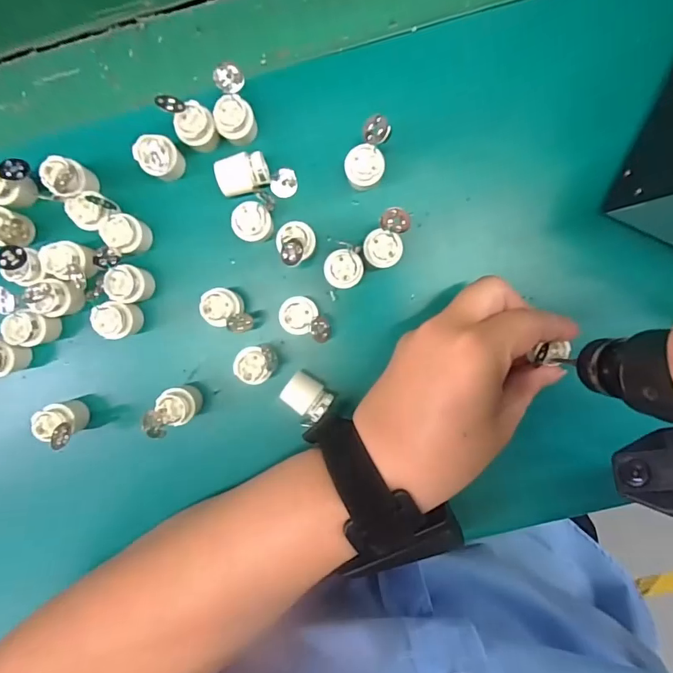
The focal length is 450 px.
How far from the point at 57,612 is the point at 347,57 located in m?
0.337

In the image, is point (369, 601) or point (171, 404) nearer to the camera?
point (171, 404)

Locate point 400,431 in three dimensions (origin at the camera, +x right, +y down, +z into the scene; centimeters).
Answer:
(3.0, 4.5, 21.0)

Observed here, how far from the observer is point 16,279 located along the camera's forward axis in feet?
0.817

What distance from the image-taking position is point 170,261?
0.897 ft

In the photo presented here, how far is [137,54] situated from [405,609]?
1.210 ft

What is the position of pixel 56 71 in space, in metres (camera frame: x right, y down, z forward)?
(-0.167, -0.158, 0.267)

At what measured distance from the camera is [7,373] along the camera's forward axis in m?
0.264

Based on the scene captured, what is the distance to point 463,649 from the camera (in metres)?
0.187

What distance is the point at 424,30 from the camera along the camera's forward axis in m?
0.260

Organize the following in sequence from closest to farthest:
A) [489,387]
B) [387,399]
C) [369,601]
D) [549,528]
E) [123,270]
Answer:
[489,387], [387,399], [123,270], [369,601], [549,528]

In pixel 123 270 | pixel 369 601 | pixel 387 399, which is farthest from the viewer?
pixel 369 601

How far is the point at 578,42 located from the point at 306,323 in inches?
9.02

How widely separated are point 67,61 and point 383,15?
0.189m

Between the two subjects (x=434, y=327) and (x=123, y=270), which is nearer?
(x=434, y=327)

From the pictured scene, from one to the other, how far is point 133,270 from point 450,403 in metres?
0.185

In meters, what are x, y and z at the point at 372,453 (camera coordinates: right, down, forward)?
(0.017, 0.056, 0.212)

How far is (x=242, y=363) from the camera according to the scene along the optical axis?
0.822 ft

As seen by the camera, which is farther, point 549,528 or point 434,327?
point 549,528

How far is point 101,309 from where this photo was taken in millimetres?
249

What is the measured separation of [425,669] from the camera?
0.177 metres

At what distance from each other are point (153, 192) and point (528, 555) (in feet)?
1.359

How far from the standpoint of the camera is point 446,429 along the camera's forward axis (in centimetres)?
20.2
